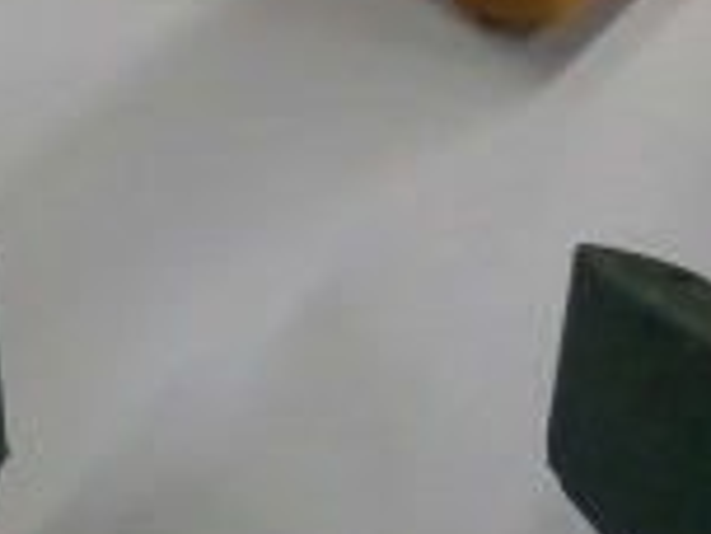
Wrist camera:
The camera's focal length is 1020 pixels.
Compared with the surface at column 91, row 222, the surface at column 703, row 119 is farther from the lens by thirty-five millimetres.
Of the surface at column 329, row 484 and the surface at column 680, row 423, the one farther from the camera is the surface at column 329, row 484.
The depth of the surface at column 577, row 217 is one hundred seventy millimetres.
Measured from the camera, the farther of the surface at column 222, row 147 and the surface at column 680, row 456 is the surface at column 222, row 147.
